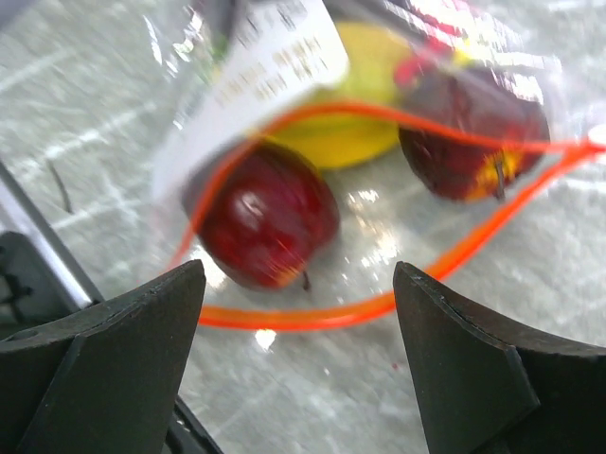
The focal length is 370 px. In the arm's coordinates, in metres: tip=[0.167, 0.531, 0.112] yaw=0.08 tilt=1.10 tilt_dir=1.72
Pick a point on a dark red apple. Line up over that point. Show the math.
Dark red apple: at (272, 218)
Spot straight below the gripper: (323, 285)
Gap right in the image ≈ -0.016 m
Gap up in the image ≈ 0.027 m
Image right, in the arm's axes = (cos(yaw), sin(yaw)) = (cos(0.08), sin(0.08)) = (0.997, 0.080)
Image up, in the arm's axes = (-sin(yaw), cos(yaw)) = (-0.080, 0.997)
Move = gap right × image right + gap up × image up = -0.016 × (0.997, 0.080) + 0.027 × (-0.080, 0.997) = (-0.018, 0.026) m
Target = tip + move = (0.167, 0.531) + (-0.018, 0.026) = (0.149, 0.557) m
Length of the move = √((-0.018)² + 0.026²) = 0.032 m
Lined up before the move (within 0.02 m)? 0.032 ≥ 0.02, so no
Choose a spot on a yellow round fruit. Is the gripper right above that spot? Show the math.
Yellow round fruit: at (333, 141)
Spot straight below the gripper: (323, 285)
Gap right in the image ≈ 0.011 m
Gap up in the image ≈ 0.082 m
Image right, in the arm's axes = (cos(yaw), sin(yaw)) = (cos(0.08), sin(0.08)) = (0.997, 0.080)
Image up, in the arm's axes = (-sin(yaw), cos(yaw)) = (-0.080, 0.997)
Move = gap right × image right + gap up × image up = 0.011 × (0.997, 0.080) + 0.082 × (-0.080, 0.997) = (0.004, 0.083) m
Target = tip + move = (0.167, 0.531) + (0.004, 0.083) = (0.171, 0.614) m
Length of the move = √(0.004² + 0.083²) = 0.083 m
Lined up (within 0.02 m)? 0.083 ≥ 0.02, so no
